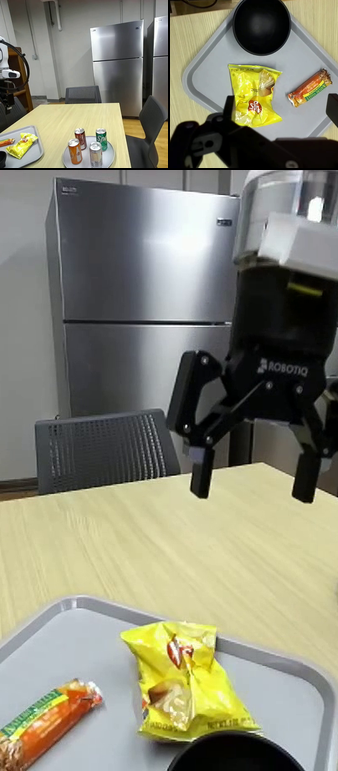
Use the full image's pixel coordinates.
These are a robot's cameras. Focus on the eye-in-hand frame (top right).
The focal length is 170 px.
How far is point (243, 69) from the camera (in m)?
0.40
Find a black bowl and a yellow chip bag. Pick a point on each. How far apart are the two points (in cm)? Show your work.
Black bowl: pixel (261, 25), depth: about 39.7 cm
Yellow chip bag: pixel (250, 89), depth: about 40.6 cm
Difference in the image plane: about 15.0 cm
Depth difference = 40.6 - 39.7 = 0.9 cm
Straight-line distance = sqrt(difference in the image plane^2 + depth difference^2) = sqrt(15.0^2 + 0.9^2) = 15.0 cm
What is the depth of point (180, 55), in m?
0.40
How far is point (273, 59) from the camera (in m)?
0.43
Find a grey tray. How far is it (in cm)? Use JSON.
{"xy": [296, 58], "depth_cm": 44.4}
